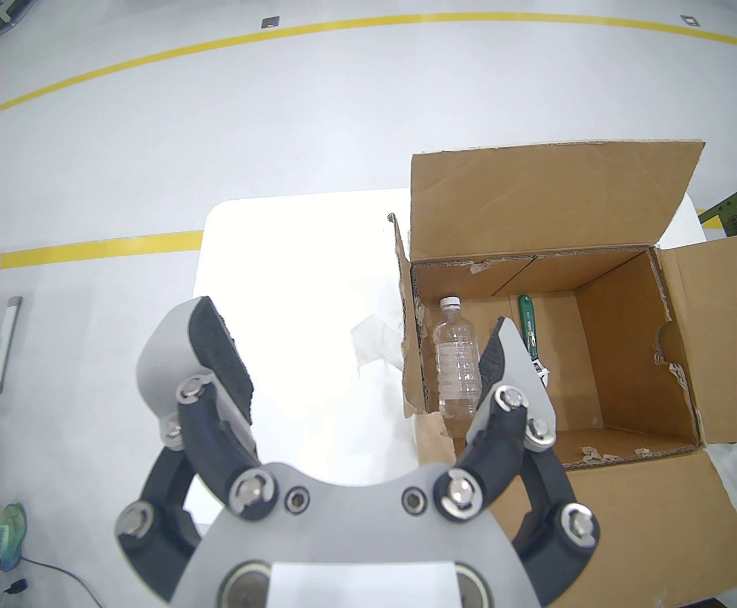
range to the surface at x=358, y=129 ... 1.36m
range to the surface at x=259, y=86 ... 1.49m
range to the surface at x=66, y=299 ... 1.24m
range to the surface at x=625, y=405 ... 0.36m
range to the surface at x=111, y=174 ... 1.42m
range to the surface at x=329, y=159 ... 1.33m
the surface at x=625, y=405–the surface at x=114, y=141 distance ... 2.39m
depth reading for the surface at x=114, y=141 ... 1.49m
